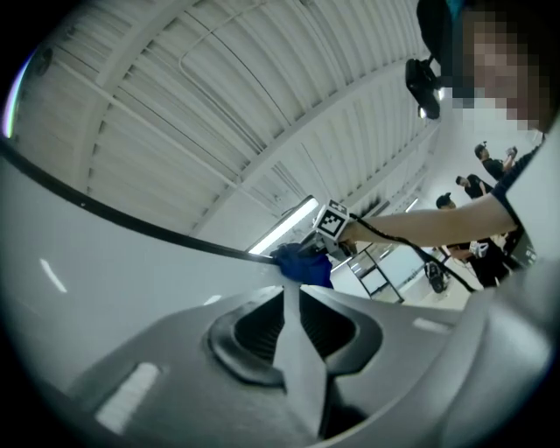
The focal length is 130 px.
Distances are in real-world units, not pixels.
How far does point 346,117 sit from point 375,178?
129.0 centimetres

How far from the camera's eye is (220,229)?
1.678 m

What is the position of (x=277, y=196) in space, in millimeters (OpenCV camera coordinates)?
(-105, -375, 1736)

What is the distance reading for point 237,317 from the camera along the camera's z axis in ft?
0.206

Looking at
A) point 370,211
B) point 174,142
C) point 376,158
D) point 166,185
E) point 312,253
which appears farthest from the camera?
point 370,211

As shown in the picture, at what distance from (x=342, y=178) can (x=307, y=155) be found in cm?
74.6

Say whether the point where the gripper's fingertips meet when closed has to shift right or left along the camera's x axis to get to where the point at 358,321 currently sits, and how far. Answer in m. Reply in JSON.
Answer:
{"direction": "right", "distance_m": 0.029}

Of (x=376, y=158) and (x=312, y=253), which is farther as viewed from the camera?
(x=376, y=158)

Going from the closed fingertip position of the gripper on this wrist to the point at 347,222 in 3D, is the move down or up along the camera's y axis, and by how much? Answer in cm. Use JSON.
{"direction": "up", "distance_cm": 5.9}

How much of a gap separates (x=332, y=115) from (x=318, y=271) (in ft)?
4.336

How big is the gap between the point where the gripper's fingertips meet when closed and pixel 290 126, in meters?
1.408

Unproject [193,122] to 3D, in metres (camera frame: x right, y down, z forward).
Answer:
(-0.794, -0.890, 0.852)

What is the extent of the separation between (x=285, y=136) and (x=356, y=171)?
132.8 cm

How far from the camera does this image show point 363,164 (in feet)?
5.947

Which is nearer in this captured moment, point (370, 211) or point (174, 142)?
point (174, 142)

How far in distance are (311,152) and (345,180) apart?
2.803ft

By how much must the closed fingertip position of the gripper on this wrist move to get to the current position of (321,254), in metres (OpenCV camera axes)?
(0.094, 0.031, 0.262)

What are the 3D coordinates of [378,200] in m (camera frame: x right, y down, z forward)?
(2.010, -0.525, 2.560)

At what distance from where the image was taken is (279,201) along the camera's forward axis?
180.6 centimetres

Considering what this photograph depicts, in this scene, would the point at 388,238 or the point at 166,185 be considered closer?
the point at 388,238

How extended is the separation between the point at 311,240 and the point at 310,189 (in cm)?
162.7

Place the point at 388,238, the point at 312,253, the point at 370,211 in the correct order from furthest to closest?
the point at 370,211
the point at 312,253
the point at 388,238

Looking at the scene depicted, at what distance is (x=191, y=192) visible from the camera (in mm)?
1274

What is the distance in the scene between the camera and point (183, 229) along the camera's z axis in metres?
1.501

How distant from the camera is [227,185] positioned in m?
1.417

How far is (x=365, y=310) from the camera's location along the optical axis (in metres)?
0.062

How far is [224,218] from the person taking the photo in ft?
5.174
